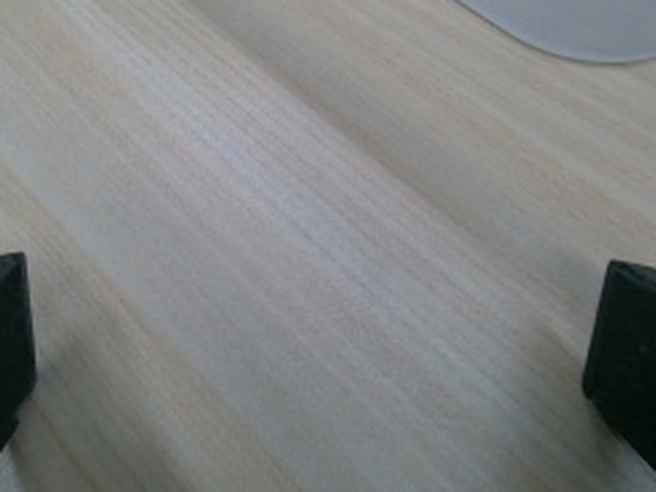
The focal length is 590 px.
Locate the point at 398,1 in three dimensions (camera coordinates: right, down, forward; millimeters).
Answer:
(16, -57, 140)

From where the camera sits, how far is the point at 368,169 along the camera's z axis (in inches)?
4.64

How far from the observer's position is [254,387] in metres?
0.10

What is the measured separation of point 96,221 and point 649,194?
0.11m

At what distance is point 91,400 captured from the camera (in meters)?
0.09

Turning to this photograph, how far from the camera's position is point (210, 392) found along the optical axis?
0.10 m

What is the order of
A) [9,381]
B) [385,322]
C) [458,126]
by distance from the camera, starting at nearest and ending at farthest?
[9,381] < [385,322] < [458,126]

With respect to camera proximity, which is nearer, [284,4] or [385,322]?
[385,322]

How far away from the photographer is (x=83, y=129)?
4.50 inches

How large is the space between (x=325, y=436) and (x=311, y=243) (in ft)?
0.11

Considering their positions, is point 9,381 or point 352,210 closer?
point 9,381

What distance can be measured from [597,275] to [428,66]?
55 mm

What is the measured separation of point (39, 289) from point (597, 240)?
10.2 cm

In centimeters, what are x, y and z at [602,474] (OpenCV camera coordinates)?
(4.2, 3.5, 9.8)

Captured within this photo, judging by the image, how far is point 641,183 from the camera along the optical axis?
12.4 cm

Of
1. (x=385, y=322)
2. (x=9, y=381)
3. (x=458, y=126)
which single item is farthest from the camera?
(x=458, y=126)

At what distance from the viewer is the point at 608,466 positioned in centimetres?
9.8

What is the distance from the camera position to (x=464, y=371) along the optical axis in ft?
0.34

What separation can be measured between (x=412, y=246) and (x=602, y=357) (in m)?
0.04

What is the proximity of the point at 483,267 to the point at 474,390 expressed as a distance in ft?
0.07

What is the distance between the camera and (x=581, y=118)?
0.425ft

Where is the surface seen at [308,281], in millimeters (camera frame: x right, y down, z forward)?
(-4, 6, 106)
